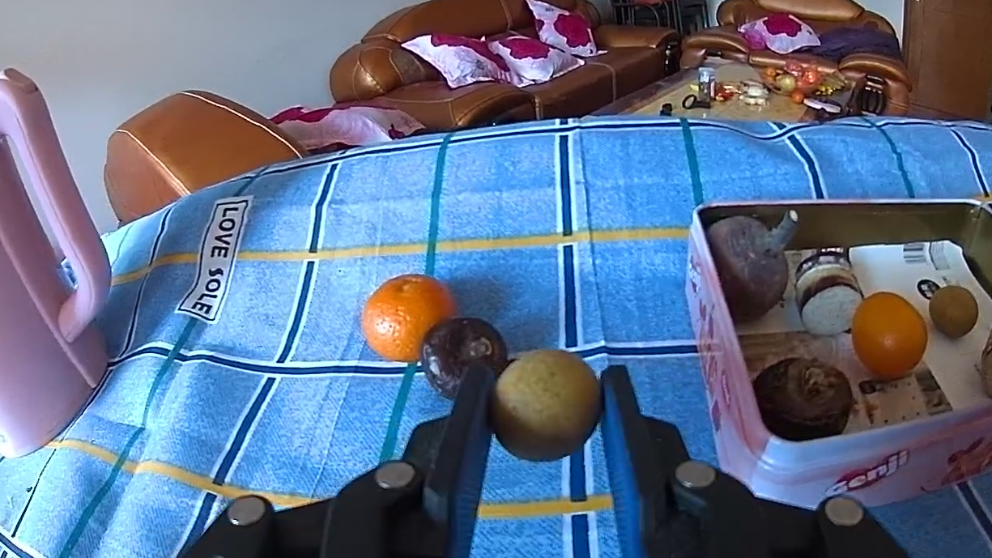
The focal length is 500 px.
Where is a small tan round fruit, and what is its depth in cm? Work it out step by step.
Pixel: (548, 394)
Edge pixels: (545, 349), (545, 460)
Size in the image = 460 - 349 = 111 px
Physical size ~ 2.5 cm
Depth = focal length * physical size / size in the image = 500 * 2.5 / 111 = 11.3 cm
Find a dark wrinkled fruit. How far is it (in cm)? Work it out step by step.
Pixel: (458, 343)
Edge pixels: (423, 371), (499, 333)
Size in the image = sqrt((499 - 423)**2 + (371 - 333)**2) = 85 px
Physical size ~ 3.7 cm
Depth = focal length * physical size / size in the image = 500 * 3.7 / 85 = 21.8 cm
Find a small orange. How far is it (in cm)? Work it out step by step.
Pixel: (404, 307)
Edge pixels: (375, 350), (435, 278)
Size in the image = sqrt((435 - 375)**2 + (350 - 278)**2) = 94 px
Physical size ~ 4.5 cm
Depth = focal length * physical size / size in the image = 500 * 4.5 / 94 = 23.9 cm
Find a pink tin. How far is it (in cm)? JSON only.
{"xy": [885, 464], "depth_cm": 12.0}
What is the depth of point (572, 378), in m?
0.108
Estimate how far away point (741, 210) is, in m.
0.243
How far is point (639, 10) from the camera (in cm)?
351.7
